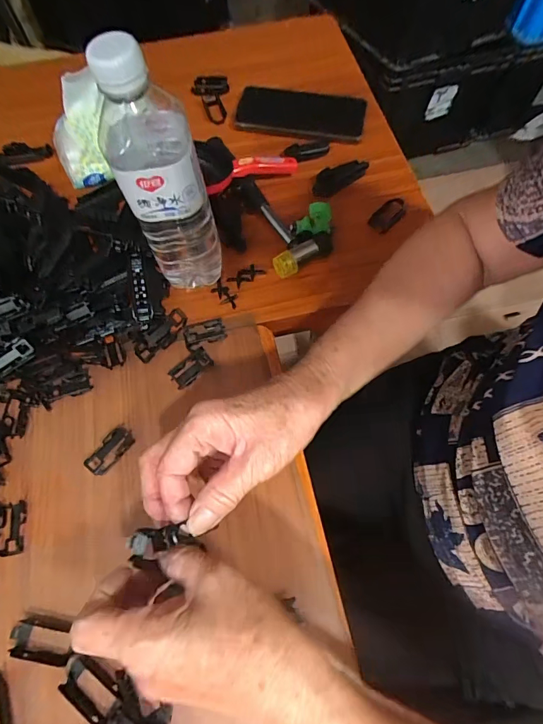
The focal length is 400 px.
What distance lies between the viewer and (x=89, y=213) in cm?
44.4

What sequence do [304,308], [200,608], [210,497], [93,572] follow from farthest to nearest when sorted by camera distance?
[304,308], [93,572], [210,497], [200,608]

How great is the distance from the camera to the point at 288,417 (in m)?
0.244

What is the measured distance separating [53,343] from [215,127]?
1.106ft

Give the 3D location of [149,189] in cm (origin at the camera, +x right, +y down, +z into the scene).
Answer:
(-9.0, -12.7, 29.3)

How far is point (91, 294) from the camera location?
1.292 ft

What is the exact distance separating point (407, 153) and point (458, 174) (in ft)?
0.617

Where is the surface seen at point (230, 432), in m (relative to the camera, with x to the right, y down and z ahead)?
(-0.025, 0.042, 0.240)

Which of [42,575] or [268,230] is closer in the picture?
[42,575]

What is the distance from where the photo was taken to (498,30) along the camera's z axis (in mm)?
1125

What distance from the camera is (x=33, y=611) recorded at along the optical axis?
0.996 ft

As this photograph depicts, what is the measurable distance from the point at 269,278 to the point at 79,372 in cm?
20.9

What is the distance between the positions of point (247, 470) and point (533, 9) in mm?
1534

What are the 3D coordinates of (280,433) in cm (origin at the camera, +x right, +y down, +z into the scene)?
(0.5, 4.3, 24.1)

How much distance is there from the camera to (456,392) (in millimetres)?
392

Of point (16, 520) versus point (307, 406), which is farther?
point (16, 520)

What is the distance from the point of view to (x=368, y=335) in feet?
0.937

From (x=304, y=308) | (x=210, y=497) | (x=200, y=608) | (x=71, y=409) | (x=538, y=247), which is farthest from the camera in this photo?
(x=304, y=308)

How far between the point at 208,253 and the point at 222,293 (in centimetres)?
4.9

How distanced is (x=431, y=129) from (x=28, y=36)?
4.439ft

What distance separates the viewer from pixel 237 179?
443 mm

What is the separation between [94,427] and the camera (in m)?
0.359

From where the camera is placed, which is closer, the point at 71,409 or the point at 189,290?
the point at 71,409
